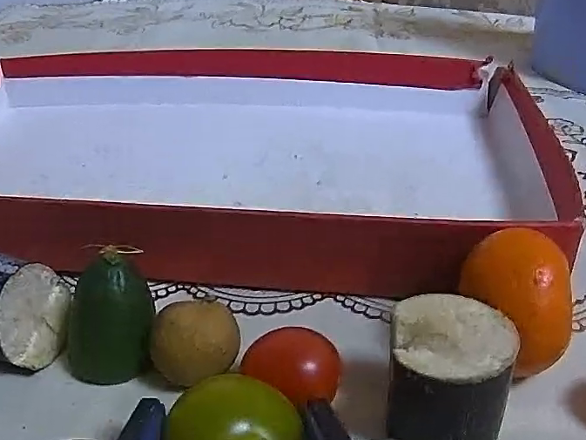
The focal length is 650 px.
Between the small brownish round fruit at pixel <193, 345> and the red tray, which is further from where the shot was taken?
the red tray
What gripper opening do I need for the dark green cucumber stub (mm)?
24 mm
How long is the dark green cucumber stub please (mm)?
40 mm
